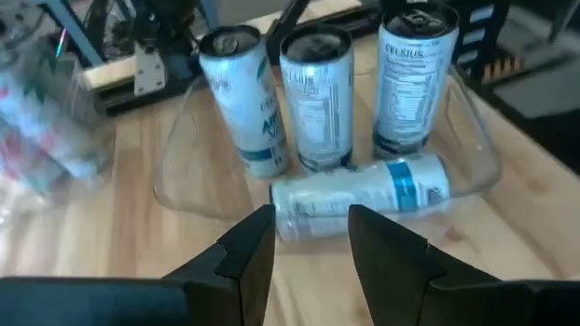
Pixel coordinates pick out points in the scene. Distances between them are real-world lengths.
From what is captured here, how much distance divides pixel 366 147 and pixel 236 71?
0.190 metres

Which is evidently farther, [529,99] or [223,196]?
[529,99]

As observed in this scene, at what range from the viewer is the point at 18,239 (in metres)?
0.351

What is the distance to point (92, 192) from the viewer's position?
38.2 centimetres

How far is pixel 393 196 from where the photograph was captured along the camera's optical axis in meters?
0.251

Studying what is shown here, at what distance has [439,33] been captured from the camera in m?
0.211

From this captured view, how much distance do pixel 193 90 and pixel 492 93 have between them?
0.431m

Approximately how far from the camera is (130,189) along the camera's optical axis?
37.6 cm

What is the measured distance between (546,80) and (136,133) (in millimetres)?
1746

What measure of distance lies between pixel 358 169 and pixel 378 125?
6.0 cm

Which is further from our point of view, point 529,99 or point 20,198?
point 529,99

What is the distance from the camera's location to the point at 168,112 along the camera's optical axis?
467mm

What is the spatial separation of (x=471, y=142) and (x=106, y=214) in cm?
43.5

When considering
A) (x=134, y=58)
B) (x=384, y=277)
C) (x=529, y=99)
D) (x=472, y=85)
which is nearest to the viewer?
(x=384, y=277)

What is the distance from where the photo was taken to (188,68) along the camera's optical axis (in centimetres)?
46.4

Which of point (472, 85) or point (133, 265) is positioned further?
point (472, 85)

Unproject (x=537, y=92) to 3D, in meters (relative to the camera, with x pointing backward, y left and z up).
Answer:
(-1.361, -1.124, 0.319)

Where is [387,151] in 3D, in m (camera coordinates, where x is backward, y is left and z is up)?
(-0.306, -0.099, 0.012)

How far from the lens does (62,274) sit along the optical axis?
1.029 feet

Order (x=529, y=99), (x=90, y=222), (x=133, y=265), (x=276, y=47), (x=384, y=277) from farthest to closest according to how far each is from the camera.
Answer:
(x=529, y=99) > (x=276, y=47) > (x=90, y=222) > (x=133, y=265) > (x=384, y=277)

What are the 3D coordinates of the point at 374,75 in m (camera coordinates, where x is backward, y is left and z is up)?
(-0.447, -0.125, 0.129)

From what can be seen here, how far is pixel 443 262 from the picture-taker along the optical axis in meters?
0.064
